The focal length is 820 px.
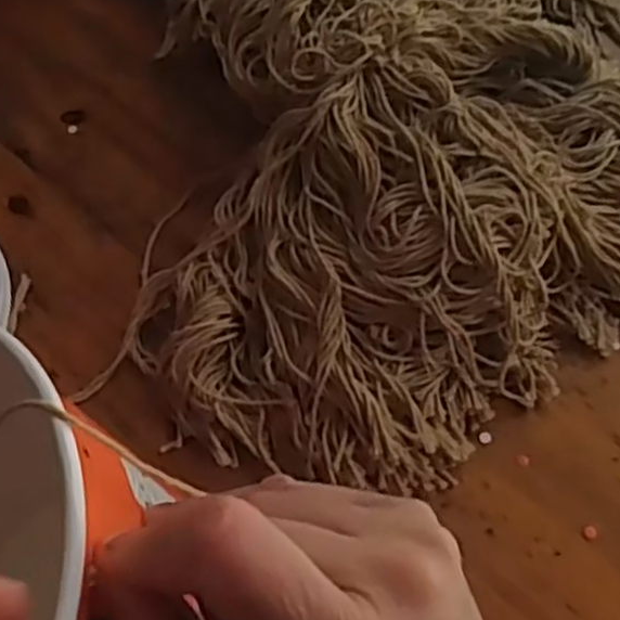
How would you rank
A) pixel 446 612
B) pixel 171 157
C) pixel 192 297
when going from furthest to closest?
pixel 171 157, pixel 192 297, pixel 446 612

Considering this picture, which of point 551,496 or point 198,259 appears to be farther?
point 198,259

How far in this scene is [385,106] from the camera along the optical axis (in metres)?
0.385

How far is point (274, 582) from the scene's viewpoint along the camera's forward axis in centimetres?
16.7

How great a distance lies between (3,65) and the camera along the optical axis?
500 mm

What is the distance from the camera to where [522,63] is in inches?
16.98

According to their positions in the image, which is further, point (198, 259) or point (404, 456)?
point (198, 259)

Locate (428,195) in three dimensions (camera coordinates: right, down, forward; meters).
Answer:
(0.051, -0.049, 0.355)

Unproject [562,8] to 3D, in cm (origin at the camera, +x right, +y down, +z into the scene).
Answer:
(14.9, -17.9, 48.7)

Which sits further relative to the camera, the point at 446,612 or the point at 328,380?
the point at 328,380

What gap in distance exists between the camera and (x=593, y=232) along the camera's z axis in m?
0.376

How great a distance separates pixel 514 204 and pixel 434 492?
13.0cm

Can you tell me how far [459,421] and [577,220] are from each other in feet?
0.348

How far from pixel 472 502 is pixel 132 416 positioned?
161mm

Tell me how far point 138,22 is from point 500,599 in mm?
388

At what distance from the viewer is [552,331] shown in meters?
0.387

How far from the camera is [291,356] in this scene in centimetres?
36.6

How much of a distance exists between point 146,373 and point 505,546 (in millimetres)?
181

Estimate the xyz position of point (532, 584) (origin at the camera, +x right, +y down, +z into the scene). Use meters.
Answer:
(0.092, 0.113, 0.337)

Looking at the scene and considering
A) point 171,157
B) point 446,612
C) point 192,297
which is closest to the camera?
point 446,612

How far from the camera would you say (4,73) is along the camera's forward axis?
0.496m

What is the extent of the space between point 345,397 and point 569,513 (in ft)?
0.353

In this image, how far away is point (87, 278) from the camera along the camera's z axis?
42.5 cm
